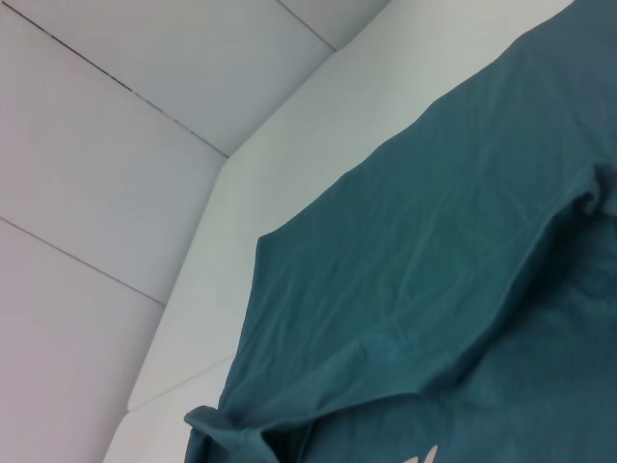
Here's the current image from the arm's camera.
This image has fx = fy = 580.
<question>Would you say the surface at <105, 361> or the shirt at <434, 269> is farther from the camera? Use a full sentence.</question>
<answer>Of the surface at <105, 361> and the shirt at <434, 269>, the one farther from the camera is the surface at <105, 361>.</answer>
<question>How far do you reckon the surface at <143, 240> is from the shirt at <434, 269>, in millimetres? Use a full sentence.</question>
<answer>As the crow flies, the surface at <143, 240> to the shirt at <434, 269> is 772mm.</answer>
<question>I'd like the distance from the camera to the white panelled wall at <116, 144>. (in millimetres) Use a full sentence.</question>
<answer>The white panelled wall at <116, 144> is at a depth of 1137mm.</answer>
<question>distance camera the surface at <481, 275>
(in millimetres) Use a full sentence.</question>
<answer>The camera is separated from the surface at <481, 275> by 408mm.</answer>
<question>Guess how far the surface at <143, 240> is from the lens. (in millimetres) Use a full sentence.</question>
<answer>Relative to the camera, the surface at <143, 240> sits at a depth of 1110mm.</answer>
<question>Which is the more faraway one, the surface at <114, 367> or the surface at <156, 109>? Use a full sentence.</question>
<answer>Of the surface at <114, 367> and the surface at <156, 109>, the more distant from the viewpoint is the surface at <156, 109>.</answer>
<question>Which one is more distant from the lens: the surface at <496, 360> or the surface at <193, 114>? Use a full sentence.</question>
<answer>Of the surface at <496, 360> and the surface at <193, 114>, the one farther from the camera is the surface at <193, 114>.</answer>
<question>Compute the norm of the vector from the white panelled wall at <116, 144> to the surface at <193, 114>. (in millimetres) Use a full sentence.</question>
<answer>distance from the white panelled wall at <116, 144> to the surface at <193, 114> is roughly 166mm</answer>
